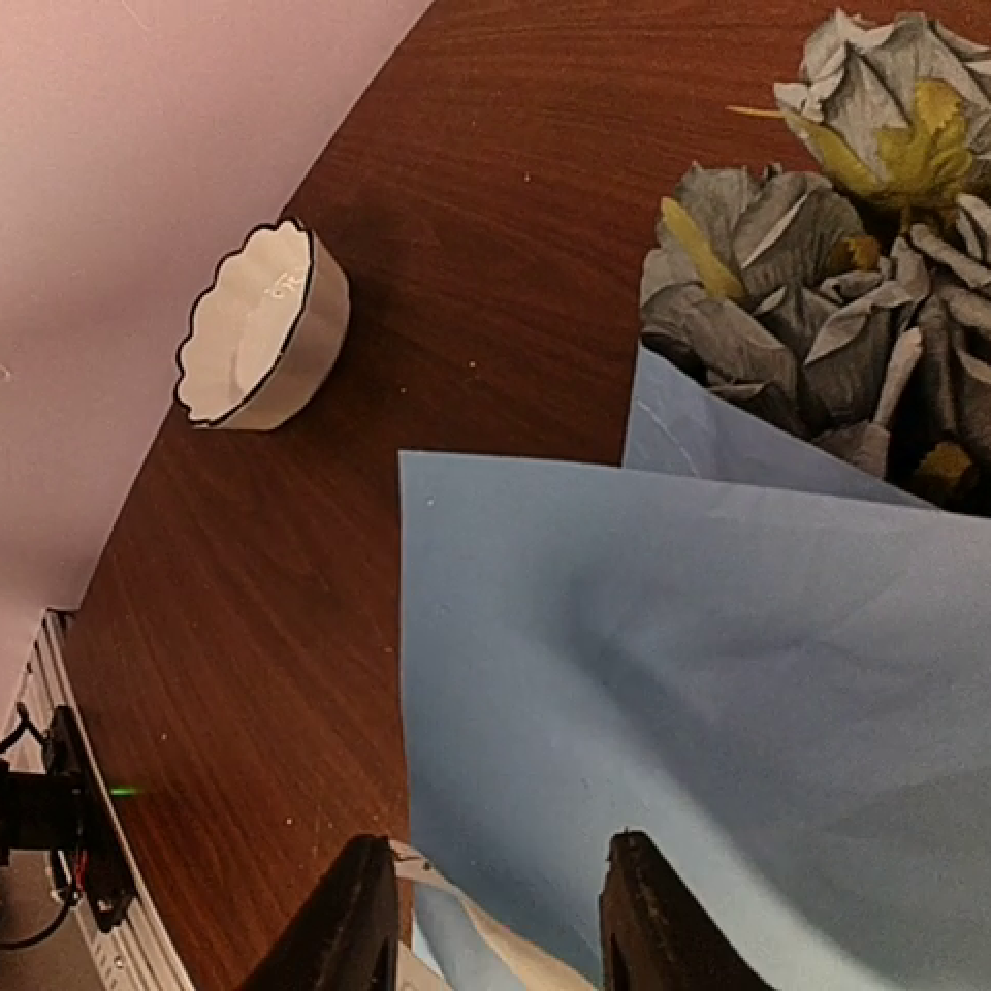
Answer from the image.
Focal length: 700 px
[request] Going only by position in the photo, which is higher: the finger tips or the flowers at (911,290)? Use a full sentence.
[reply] In the photo, the flowers at (911,290) appears higher than the finger tips.
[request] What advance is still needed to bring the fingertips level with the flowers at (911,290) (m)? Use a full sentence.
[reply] The axial distance from the jaws to the flowers at (911,290) is 0.082m.
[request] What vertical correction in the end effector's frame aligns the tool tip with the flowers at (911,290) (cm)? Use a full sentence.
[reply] The up/down move of the end effector in its own frame that lines it up with the flowers at (911,290) is 7.5cm up.
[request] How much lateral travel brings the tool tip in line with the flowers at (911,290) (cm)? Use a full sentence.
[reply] In the left-right direction, the flowers at (911,290) is displaced from the claw by 9.6cm to the right.
